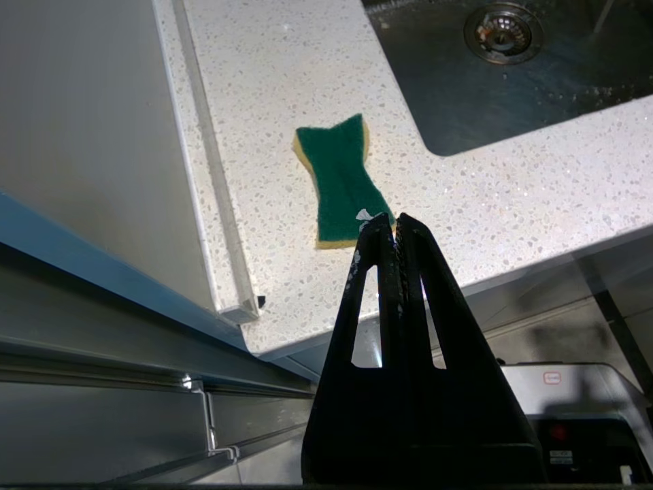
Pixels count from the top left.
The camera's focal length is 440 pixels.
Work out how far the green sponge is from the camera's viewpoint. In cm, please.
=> 32.9
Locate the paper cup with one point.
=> Not in the image
